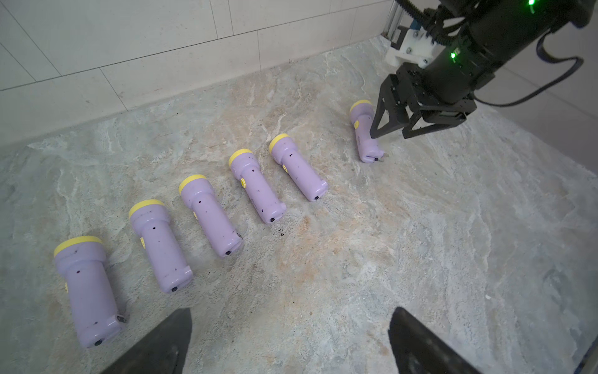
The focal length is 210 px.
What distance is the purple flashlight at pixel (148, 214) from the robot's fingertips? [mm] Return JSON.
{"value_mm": 264}
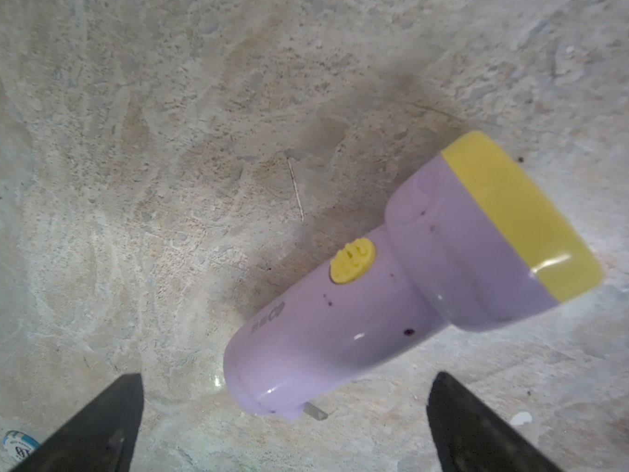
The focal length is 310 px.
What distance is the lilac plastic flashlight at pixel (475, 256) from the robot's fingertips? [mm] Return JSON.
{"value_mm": 64}
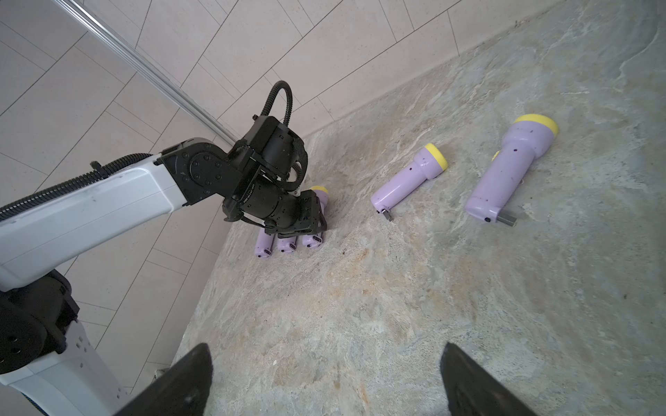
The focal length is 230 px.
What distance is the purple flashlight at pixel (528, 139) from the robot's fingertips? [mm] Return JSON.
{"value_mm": 319}
